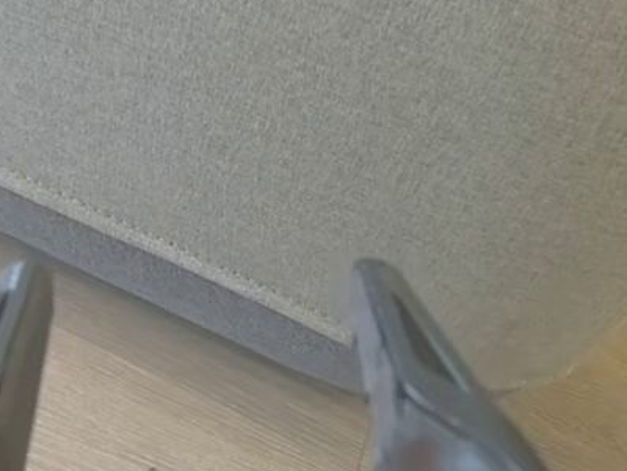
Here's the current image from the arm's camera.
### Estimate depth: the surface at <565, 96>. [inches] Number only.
10.1

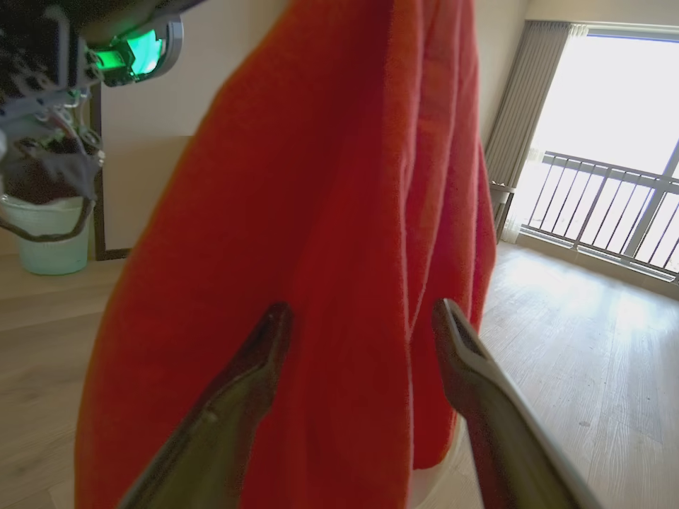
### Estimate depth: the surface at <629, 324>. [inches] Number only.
71.6

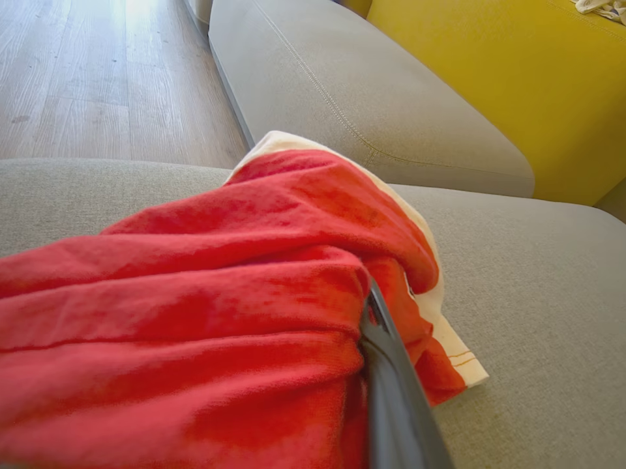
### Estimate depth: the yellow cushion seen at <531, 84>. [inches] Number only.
28.1

